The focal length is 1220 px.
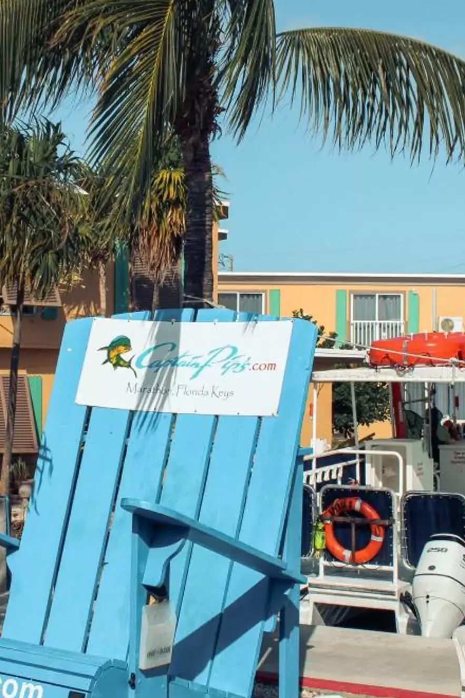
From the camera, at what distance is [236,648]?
5.61 meters

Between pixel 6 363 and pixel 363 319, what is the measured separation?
1486 centimetres

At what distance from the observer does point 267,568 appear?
5437 millimetres

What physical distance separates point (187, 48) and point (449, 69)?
66.5 inches

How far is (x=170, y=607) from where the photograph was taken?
4.85 m

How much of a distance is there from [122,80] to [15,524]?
9.67m

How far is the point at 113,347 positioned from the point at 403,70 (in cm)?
280

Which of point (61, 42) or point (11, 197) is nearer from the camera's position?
point (61, 42)

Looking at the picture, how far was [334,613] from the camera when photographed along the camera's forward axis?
34.5ft

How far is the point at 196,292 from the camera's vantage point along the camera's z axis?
25.9ft

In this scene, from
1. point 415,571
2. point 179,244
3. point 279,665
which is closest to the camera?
point 279,665

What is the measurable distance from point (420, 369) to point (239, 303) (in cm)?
2201

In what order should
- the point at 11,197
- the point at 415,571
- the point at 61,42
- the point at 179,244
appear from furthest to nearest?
the point at 179,244 > the point at 11,197 > the point at 415,571 > the point at 61,42

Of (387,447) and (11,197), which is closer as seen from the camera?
(387,447)

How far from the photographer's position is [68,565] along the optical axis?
19.6 feet

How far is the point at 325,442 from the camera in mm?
11259

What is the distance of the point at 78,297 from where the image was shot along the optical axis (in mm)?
21284

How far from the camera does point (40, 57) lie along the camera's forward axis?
7.54 meters

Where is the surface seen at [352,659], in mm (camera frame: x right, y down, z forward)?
(774, 2006, 8008)

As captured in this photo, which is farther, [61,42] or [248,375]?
[61,42]

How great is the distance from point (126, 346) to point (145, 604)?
6.27ft

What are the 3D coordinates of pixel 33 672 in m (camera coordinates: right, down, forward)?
(-0.77, 1.25, 4.74)

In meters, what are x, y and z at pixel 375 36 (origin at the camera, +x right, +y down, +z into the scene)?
(0.90, -1.98, 7.76)
